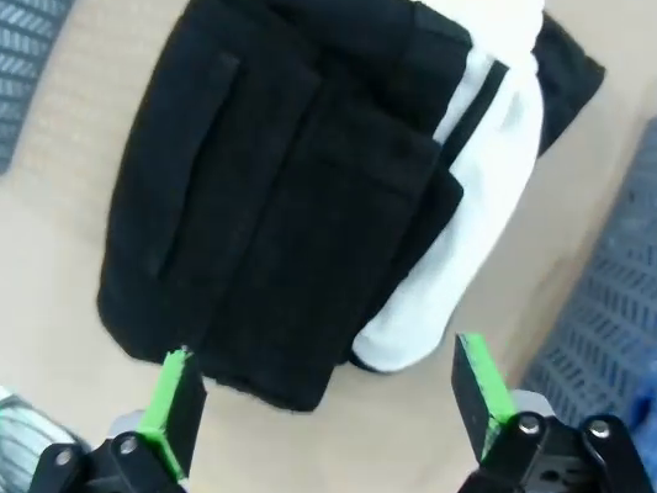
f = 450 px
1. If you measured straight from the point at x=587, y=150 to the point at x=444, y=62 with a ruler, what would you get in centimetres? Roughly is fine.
16cm
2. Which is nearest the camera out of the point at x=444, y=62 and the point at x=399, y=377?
the point at x=444, y=62
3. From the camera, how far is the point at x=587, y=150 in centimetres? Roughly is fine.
28cm
